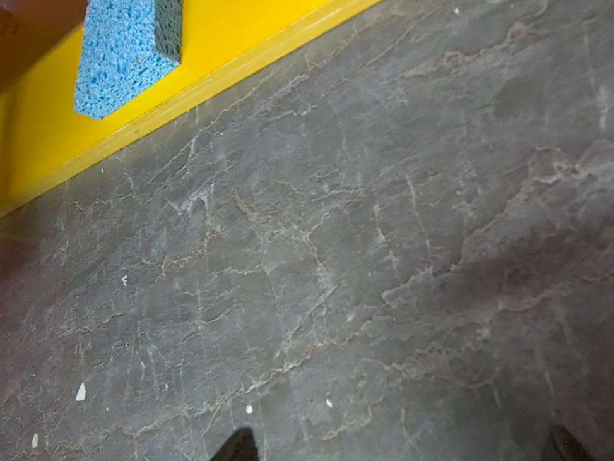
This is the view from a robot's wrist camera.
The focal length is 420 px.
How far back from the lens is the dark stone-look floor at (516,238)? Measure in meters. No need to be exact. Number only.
0.11

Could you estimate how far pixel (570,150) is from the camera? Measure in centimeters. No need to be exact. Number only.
11

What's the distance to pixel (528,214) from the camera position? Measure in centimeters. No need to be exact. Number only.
11

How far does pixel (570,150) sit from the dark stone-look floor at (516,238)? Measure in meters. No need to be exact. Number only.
0.03

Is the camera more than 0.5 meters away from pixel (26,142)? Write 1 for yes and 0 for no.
0

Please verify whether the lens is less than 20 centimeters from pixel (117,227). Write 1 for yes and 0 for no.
0

